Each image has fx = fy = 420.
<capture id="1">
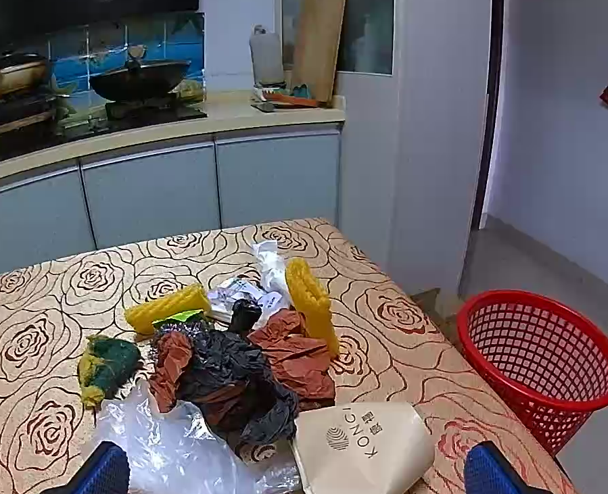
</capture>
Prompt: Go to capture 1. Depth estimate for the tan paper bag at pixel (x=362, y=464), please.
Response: approximately 216 mm

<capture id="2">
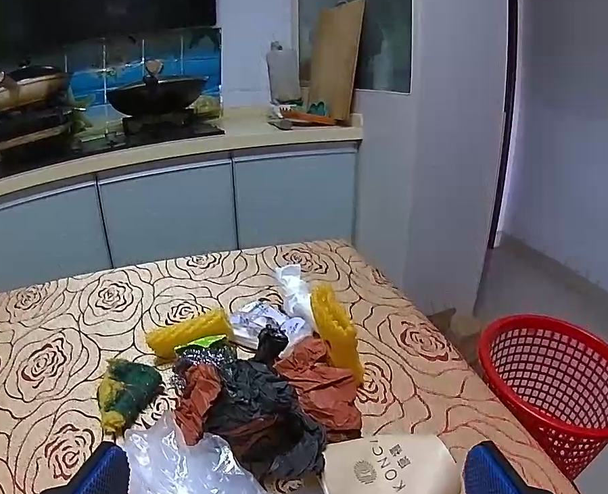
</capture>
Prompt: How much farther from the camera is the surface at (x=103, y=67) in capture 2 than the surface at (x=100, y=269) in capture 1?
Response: 813 mm

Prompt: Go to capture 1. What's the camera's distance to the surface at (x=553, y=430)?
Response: approximately 328 mm

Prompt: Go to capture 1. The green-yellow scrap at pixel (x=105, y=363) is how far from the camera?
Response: approximately 314 mm

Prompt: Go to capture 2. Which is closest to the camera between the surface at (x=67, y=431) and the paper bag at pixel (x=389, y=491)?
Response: the paper bag at pixel (x=389, y=491)

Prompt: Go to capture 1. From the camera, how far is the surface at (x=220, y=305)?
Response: approximately 405 mm

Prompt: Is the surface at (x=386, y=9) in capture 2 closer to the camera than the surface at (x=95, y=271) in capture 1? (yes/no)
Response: no

